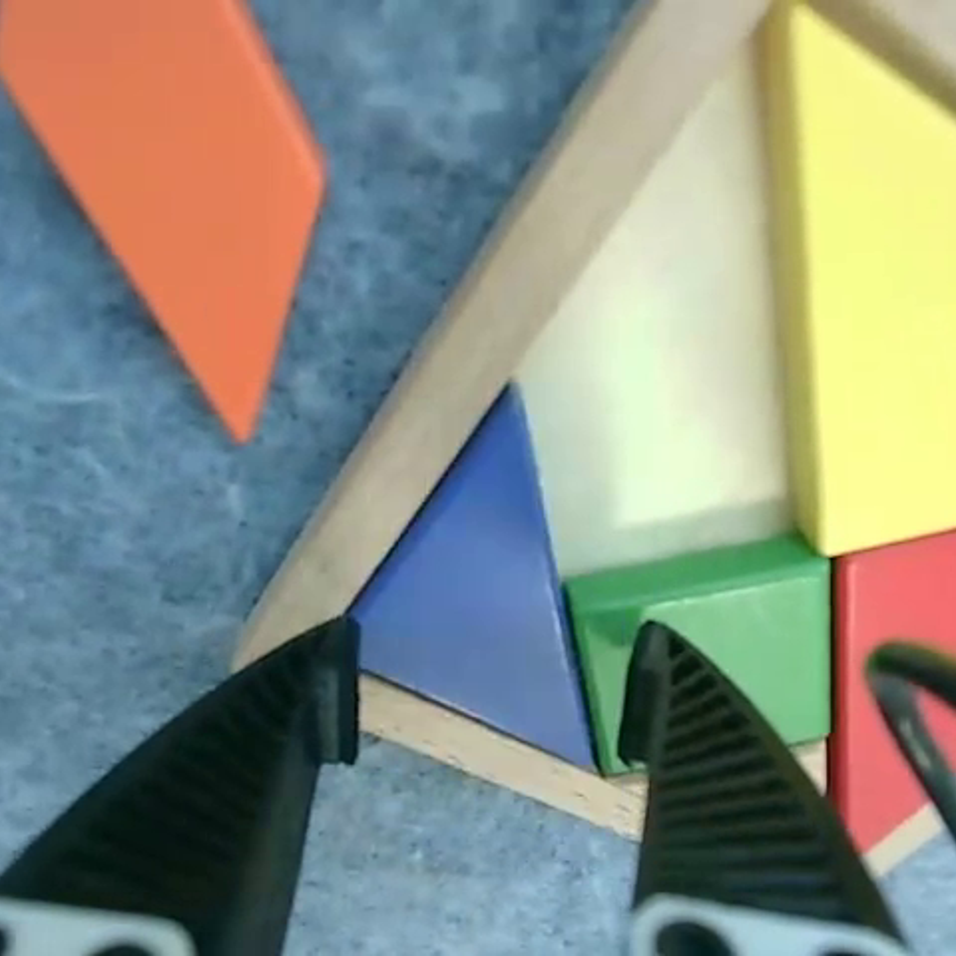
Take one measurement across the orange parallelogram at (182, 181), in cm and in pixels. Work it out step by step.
True size ≈ 2.5 cm
Edges: (98, 234), (299, 109)
Size in pixels = √((299 − 98)² + (234 − 109)²) = 237 px
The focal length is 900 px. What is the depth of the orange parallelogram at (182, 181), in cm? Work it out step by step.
Distance from the camera = focal length × true size / size in pixels = 900 × 2.5 / 237 = 9.5 cm
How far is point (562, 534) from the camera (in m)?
0.125
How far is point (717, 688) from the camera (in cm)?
10.5
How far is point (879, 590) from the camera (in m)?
0.121
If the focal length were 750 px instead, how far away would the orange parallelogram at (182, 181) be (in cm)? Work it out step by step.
Distance from the camera = focal length × true size / size in pixels = 750 × 2.5 / 237 = 7.9 cm
